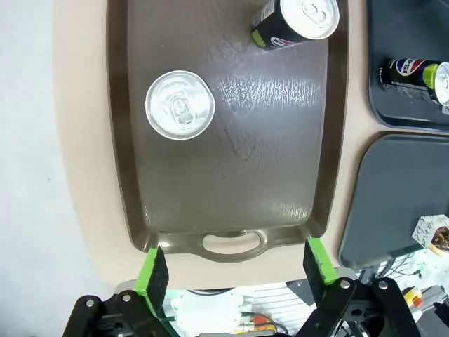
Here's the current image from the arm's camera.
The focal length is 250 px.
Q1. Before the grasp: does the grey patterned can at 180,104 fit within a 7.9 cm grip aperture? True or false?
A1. true

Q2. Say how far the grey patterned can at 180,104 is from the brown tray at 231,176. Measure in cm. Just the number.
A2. 16.9

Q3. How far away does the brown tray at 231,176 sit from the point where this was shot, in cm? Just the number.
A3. 33.5

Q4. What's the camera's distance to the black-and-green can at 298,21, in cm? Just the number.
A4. 16.4

